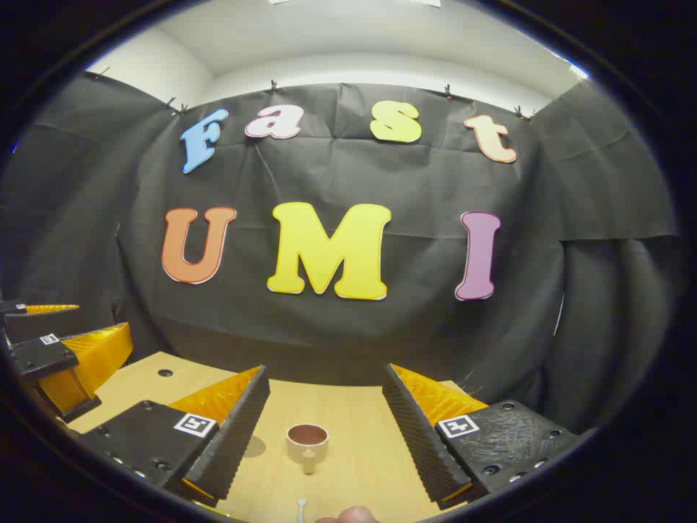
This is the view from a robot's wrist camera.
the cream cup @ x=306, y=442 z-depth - 12.5 in
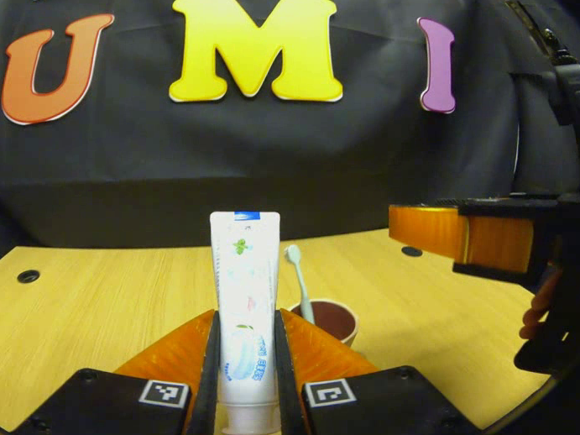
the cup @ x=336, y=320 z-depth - 9.5 in
